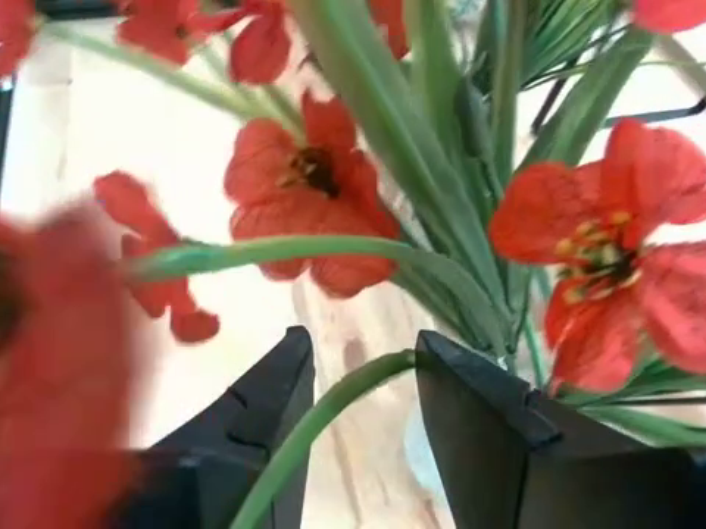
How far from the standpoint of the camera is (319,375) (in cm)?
32.8

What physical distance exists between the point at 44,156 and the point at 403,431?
1.230 ft

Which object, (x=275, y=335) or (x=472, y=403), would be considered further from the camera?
(x=275, y=335)

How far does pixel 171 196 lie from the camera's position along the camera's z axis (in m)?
0.393

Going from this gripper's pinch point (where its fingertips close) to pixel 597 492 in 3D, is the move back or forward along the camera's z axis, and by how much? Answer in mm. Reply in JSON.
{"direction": "back", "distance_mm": 62}

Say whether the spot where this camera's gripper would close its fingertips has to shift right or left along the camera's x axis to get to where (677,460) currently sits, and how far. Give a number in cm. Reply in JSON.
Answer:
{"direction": "right", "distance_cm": 2.1}

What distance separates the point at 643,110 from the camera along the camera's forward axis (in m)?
0.520

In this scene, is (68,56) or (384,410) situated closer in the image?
(384,410)

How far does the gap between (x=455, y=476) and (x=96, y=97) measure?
1.608 feet

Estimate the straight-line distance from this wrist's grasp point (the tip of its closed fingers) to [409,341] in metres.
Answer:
0.245

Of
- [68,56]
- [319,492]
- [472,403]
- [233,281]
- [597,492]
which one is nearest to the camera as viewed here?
[597,492]

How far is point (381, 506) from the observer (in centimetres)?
28.9

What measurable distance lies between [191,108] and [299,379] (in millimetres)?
434

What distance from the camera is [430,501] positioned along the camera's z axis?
0.964 ft

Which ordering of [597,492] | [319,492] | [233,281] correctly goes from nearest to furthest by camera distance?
[597,492]
[319,492]
[233,281]

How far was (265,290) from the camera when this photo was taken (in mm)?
357

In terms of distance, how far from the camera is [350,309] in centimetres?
35.7

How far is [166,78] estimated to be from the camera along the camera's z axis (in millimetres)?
469

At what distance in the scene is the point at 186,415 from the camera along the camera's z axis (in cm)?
30.3

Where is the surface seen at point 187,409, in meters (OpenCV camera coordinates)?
(-0.108, 0.094, 0.304)

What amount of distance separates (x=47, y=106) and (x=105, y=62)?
3.09 inches

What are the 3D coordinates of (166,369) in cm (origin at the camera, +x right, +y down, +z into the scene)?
(-12.6, 7.1, 31.6)

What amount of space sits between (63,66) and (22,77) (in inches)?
1.55

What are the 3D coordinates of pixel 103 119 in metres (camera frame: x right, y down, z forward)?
(-0.233, -0.135, 0.431)

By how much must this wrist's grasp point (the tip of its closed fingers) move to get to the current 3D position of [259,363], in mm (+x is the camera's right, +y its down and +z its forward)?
(-21, -1, -25)

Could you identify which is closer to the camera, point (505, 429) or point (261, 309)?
point (505, 429)

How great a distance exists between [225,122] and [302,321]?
21.8 centimetres
